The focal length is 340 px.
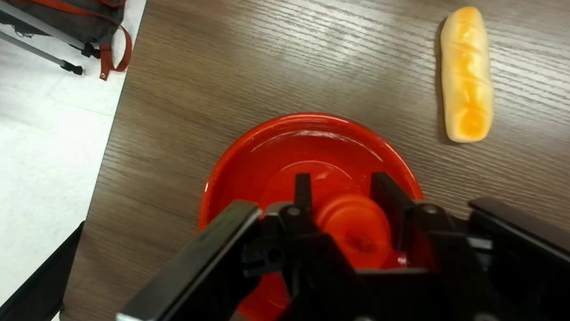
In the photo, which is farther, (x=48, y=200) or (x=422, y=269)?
(x=48, y=200)

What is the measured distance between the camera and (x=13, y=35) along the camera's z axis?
41.85 inches

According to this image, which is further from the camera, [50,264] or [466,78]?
[50,264]

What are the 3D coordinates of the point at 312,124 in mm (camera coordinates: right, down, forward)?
(19, -26, 242)

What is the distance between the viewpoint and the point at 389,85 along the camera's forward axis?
0.279 metres

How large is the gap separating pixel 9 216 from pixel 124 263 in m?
1.126

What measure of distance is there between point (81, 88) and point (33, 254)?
1.892 ft

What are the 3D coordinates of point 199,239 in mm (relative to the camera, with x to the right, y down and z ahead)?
(-28, 26, 109)

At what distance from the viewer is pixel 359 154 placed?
0.844 ft

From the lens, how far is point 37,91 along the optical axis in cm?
109.7

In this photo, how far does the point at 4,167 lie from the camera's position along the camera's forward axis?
1.129 metres

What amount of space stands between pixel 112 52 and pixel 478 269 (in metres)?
1.180

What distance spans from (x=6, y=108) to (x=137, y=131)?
44.53 inches

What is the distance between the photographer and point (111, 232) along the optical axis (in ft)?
1.049

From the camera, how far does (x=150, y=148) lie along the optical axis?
311mm

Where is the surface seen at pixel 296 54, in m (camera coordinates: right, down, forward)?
(0.010, -0.090, 0.288)

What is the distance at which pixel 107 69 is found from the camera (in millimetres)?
1041

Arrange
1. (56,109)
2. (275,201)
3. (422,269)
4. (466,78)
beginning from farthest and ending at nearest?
(56,109), (275,201), (466,78), (422,269)

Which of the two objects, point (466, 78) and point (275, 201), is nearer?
point (466, 78)

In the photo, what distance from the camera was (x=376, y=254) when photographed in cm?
13.9

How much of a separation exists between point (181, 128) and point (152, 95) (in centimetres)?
4.0

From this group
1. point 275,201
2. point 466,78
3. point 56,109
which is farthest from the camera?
point 56,109
